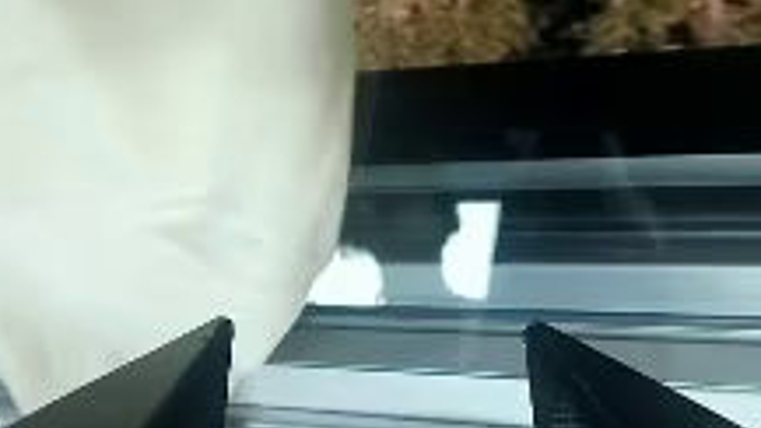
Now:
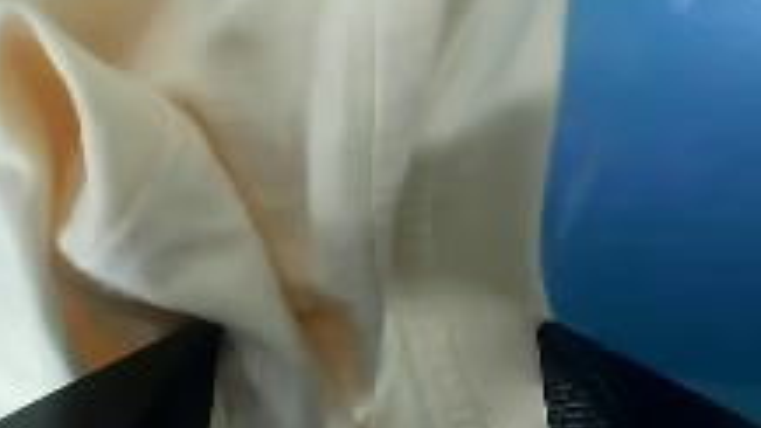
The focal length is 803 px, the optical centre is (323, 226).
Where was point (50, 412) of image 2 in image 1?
on the gripper
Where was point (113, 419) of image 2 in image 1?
on the gripper
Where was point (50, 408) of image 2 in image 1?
on the gripper
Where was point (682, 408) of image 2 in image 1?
on the gripper
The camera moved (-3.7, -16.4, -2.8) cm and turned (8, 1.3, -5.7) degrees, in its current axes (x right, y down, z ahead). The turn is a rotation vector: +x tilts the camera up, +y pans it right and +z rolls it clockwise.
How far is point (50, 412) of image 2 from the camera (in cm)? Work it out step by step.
Match in image 1: it moves with the camera, so can't triangulate
Estimated depth ≈ 11.8 cm
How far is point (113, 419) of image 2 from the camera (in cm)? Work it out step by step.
Match in image 1: it moves with the camera, so can't triangulate
Estimated depth ≈ 12.0 cm
